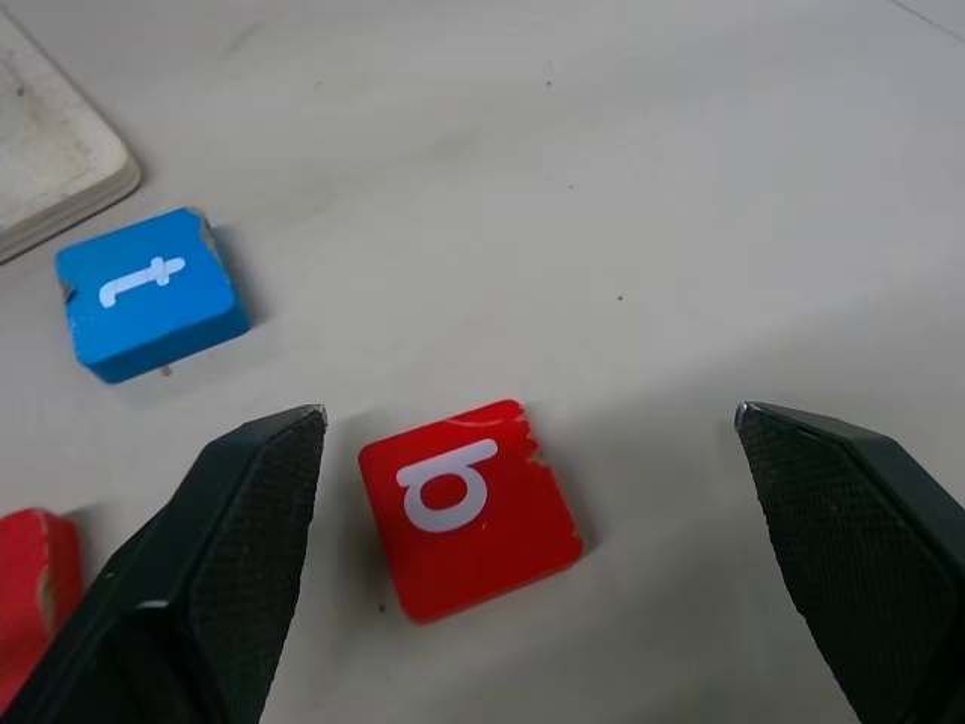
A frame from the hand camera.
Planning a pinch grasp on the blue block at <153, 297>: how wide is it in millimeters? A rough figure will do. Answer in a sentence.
To fit around the blue block at <153, 297>, the fingers should spread 30 mm.
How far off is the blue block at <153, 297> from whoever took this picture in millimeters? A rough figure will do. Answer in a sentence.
The camera is separated from the blue block at <153, 297> by 113 mm.
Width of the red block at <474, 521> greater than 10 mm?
Yes.
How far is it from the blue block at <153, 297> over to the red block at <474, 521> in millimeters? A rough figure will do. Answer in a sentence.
Measured in 3D, the distance from the blue block at <153, 297> to the red block at <474, 521> is 75 mm.
